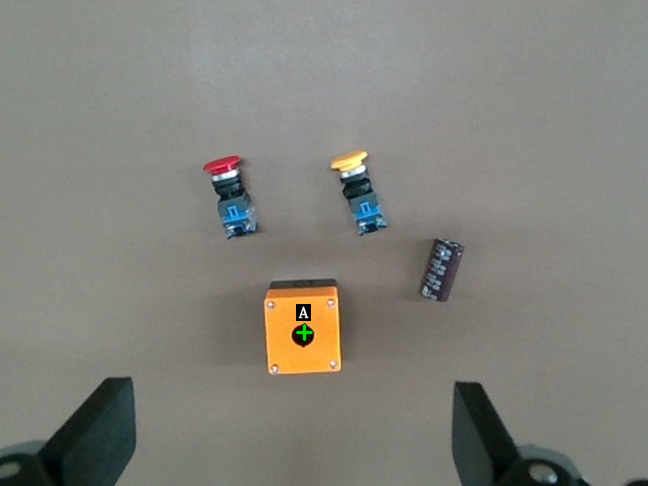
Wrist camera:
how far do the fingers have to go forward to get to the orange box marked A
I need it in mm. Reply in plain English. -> 376 mm in the pointing direction.
